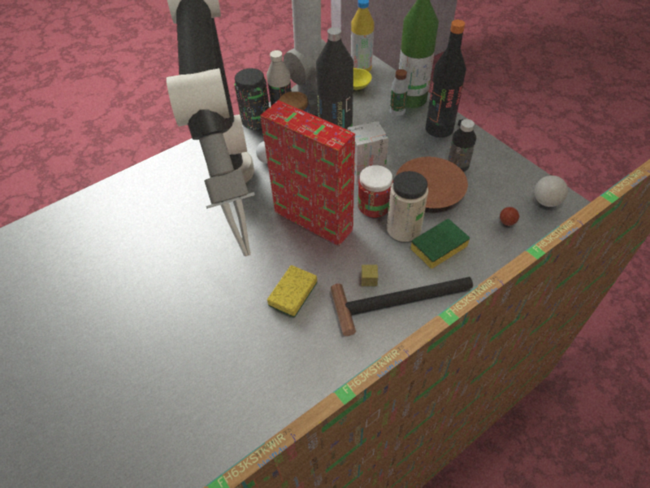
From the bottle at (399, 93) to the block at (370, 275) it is 0.6 metres.
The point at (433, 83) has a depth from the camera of 1.3 metres.
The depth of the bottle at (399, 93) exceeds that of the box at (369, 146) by 0.2 metres.
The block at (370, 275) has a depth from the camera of 1.1 metres.
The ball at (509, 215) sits 1.2 metres from the camera.
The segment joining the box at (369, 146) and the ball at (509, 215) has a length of 0.4 metres.
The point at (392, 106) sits 1.5 metres from the camera.
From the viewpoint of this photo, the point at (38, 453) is 0.9 metres away.
